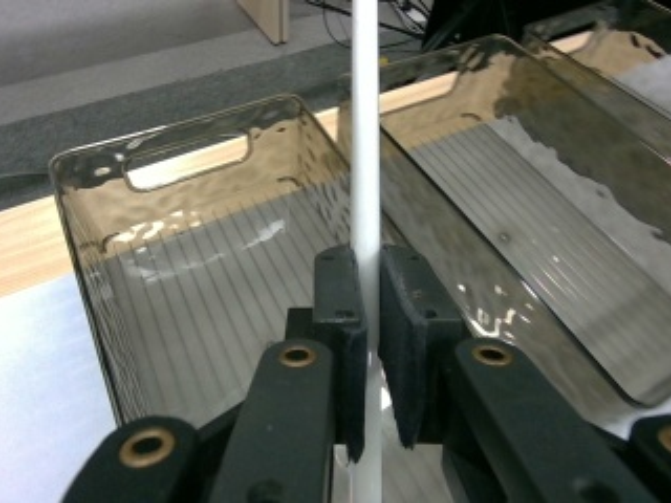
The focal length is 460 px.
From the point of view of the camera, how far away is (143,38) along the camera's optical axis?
1.66 m

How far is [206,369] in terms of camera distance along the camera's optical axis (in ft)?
0.86

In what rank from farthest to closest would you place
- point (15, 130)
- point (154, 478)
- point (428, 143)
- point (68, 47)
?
1. point (68, 47)
2. point (15, 130)
3. point (428, 143)
4. point (154, 478)

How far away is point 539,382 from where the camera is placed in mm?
63

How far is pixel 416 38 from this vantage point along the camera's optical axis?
5.605ft

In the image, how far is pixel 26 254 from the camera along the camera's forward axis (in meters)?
0.32

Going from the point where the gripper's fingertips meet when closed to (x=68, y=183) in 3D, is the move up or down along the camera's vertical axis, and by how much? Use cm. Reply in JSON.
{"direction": "up", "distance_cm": 4.8}

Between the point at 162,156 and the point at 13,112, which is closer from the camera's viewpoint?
the point at 162,156

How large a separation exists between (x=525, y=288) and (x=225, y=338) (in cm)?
17.1

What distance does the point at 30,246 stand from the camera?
329 millimetres

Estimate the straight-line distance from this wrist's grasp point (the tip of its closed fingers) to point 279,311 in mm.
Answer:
182

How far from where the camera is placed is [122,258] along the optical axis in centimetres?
30.5

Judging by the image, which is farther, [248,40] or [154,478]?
[248,40]

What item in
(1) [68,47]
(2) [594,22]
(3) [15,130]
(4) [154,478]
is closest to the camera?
(4) [154,478]

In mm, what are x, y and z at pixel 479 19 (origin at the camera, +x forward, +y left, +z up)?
(1357, -428, 691)

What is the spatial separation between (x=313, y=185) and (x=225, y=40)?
1.60m

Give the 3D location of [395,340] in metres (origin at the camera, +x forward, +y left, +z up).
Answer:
(0.084, -0.011, -0.016)

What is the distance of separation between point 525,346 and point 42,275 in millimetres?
315

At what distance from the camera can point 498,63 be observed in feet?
1.23

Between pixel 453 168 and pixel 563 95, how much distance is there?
0.09 metres

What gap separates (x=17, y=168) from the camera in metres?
1.24

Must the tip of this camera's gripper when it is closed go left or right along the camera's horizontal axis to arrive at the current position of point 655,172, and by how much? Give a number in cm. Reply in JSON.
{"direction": "right", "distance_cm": 20.0}

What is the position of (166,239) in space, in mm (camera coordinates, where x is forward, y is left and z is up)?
(316, 118, 8)

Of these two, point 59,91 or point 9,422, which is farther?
point 59,91

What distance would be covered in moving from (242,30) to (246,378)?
1768 mm

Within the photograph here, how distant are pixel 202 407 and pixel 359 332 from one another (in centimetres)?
20.5

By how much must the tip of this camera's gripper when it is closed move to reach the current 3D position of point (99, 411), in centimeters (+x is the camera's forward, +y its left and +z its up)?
(13.4, 13.8, -8.1)
